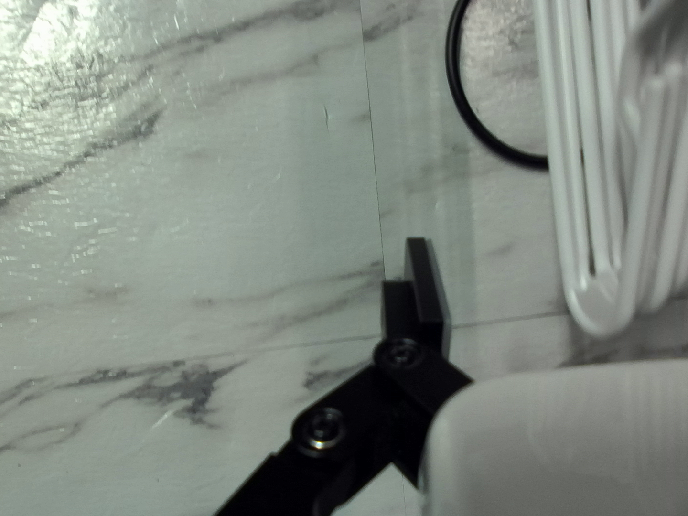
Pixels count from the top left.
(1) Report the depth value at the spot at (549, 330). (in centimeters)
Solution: 40.2 cm
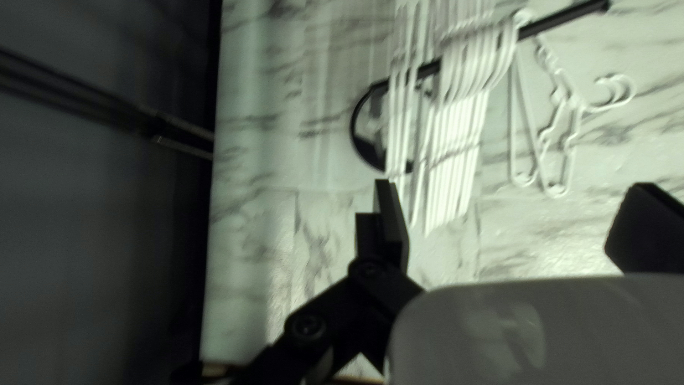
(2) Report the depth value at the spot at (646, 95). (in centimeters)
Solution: 60.8 cm
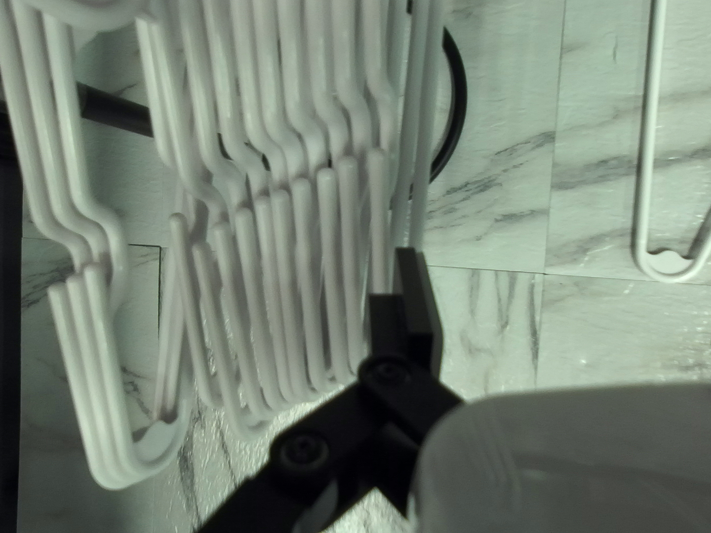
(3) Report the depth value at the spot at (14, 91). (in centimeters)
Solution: 14.1 cm
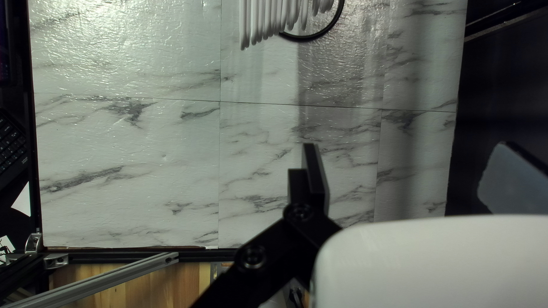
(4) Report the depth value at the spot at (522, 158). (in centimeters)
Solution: 12.4 cm
